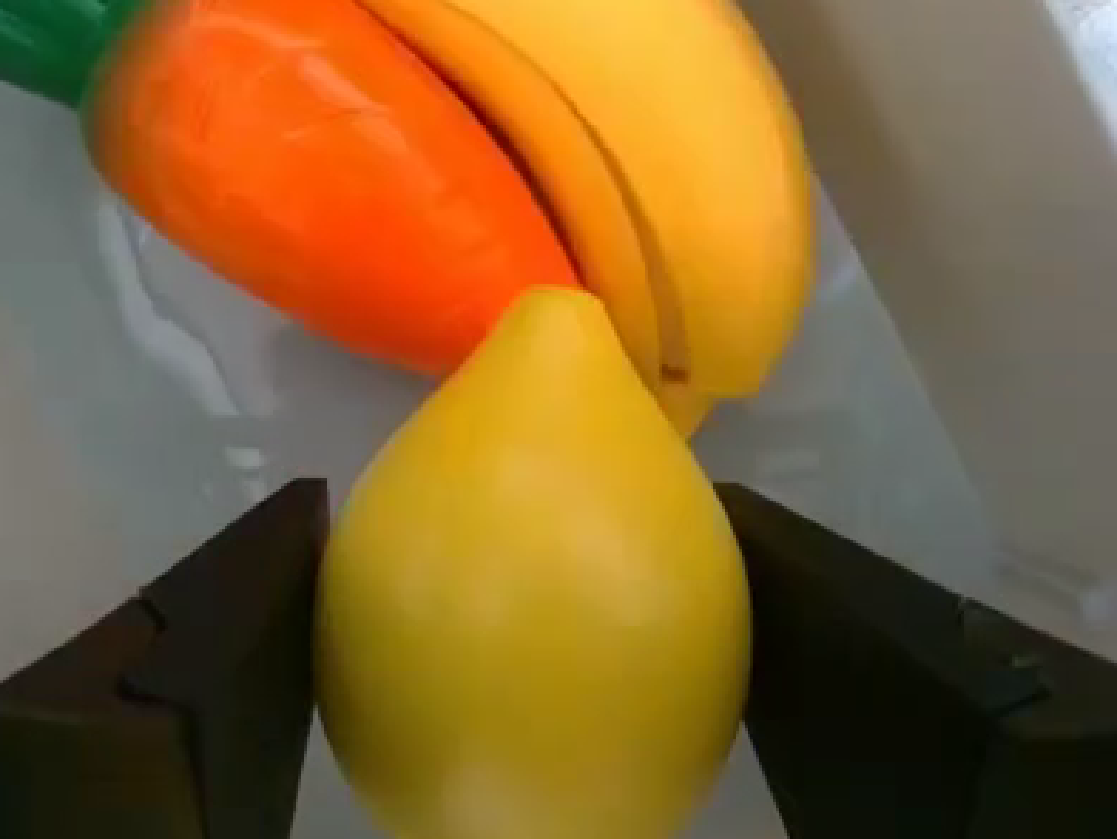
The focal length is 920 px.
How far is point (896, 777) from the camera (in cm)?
7.1
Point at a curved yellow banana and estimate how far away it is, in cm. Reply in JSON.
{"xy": [461, 49], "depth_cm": 10.8}
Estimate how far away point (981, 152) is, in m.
0.103
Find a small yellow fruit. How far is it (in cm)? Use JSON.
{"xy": [532, 618], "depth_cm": 7.5}
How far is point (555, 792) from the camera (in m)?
0.076
